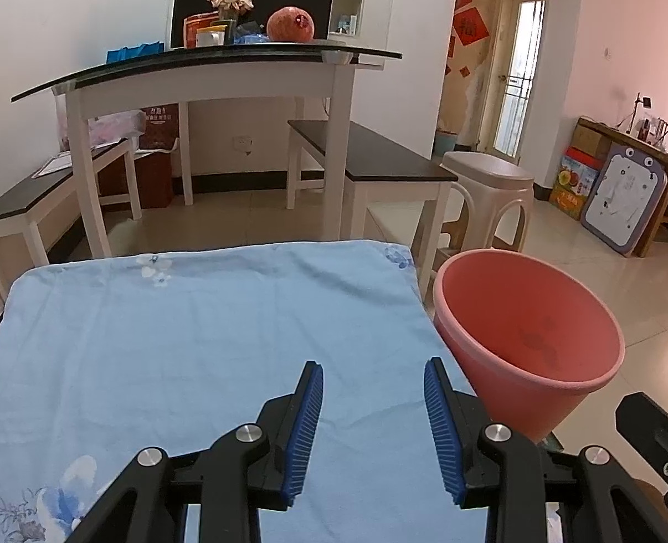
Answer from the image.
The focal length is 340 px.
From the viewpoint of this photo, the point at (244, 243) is 55.5 inches away.
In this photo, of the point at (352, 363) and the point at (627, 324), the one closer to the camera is the point at (352, 363).
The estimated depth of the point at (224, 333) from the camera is 11.9 inches.
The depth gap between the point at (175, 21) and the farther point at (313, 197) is 29.3 inches.
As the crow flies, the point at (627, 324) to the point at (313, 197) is 67.7 inches.
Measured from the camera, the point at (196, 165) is 69.4 inches away.
